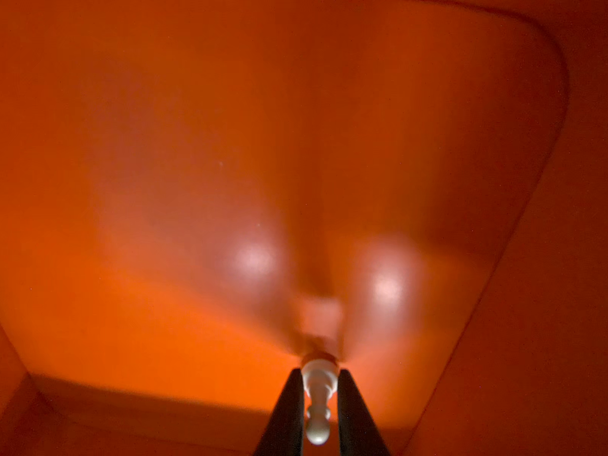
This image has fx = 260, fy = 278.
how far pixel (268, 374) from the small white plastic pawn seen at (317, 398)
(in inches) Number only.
1.0
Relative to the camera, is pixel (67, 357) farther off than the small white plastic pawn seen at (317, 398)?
Yep.
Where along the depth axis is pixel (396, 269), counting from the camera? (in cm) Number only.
8.2
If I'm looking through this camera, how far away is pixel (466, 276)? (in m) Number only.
0.079
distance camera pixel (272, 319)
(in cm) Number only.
9.7
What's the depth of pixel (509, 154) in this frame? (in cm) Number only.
6.4
